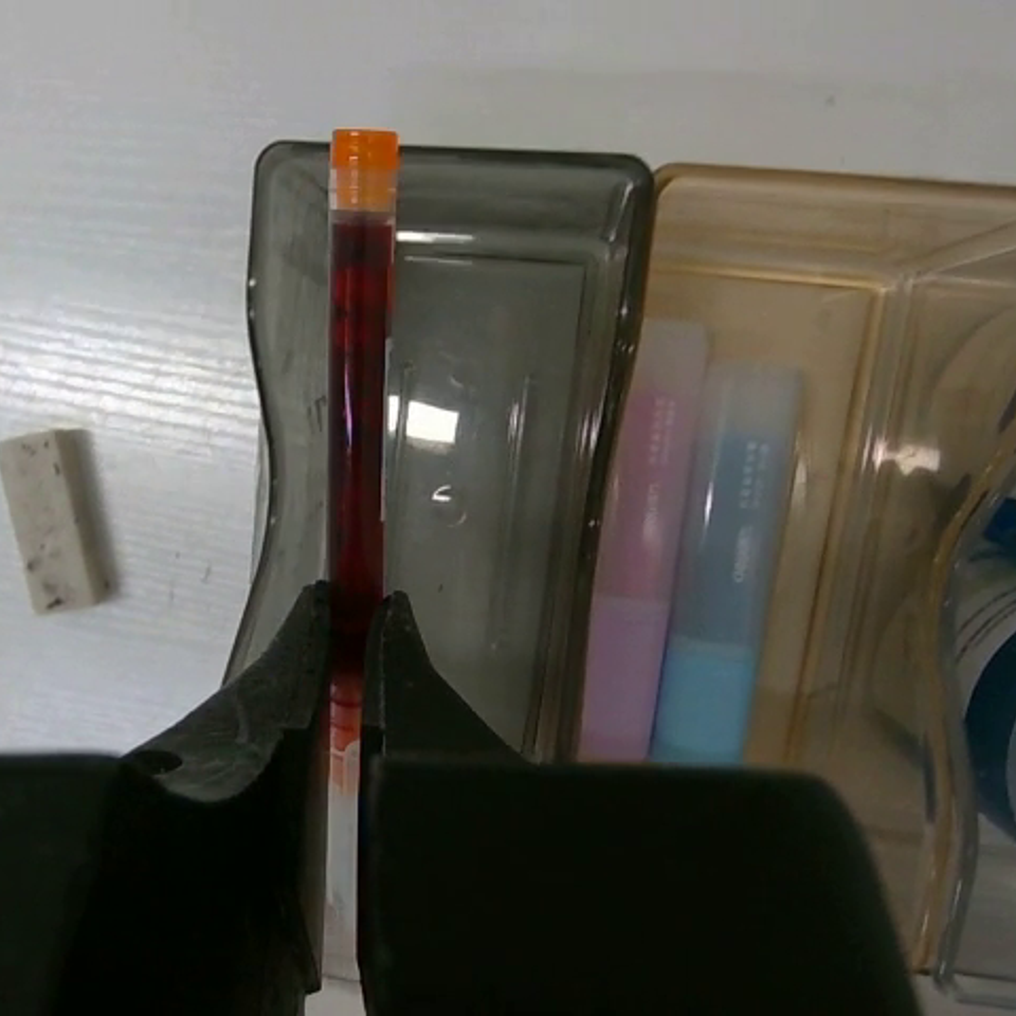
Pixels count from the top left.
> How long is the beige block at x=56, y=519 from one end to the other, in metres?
Roughly 0.053 m at its longest.
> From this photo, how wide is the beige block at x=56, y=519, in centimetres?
About 2.3 cm, judging by the image.
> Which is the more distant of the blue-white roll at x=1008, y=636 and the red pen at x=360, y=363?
The blue-white roll is the more distant one.
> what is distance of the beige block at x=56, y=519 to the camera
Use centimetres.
Roughly 24.6 cm.
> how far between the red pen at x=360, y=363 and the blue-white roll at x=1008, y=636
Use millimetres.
Close to 157 mm.
